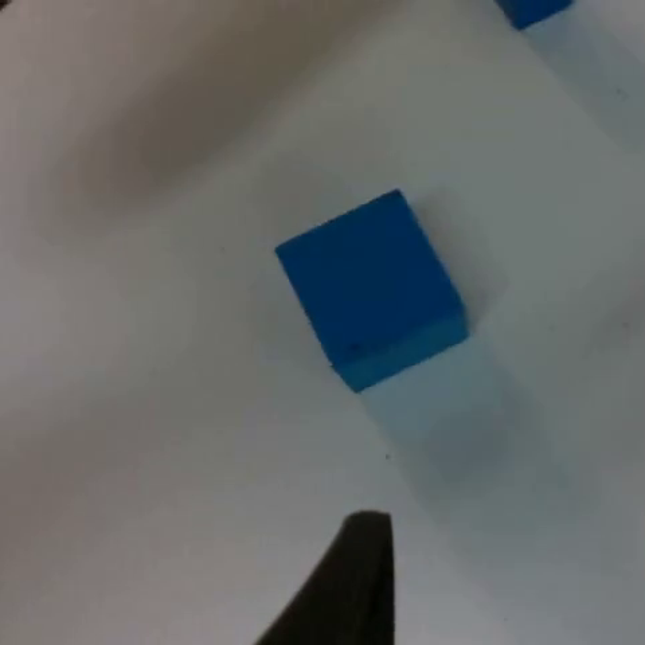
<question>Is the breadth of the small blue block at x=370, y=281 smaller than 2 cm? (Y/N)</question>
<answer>N.</answer>
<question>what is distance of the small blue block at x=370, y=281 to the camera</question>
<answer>26.8 cm.</answer>
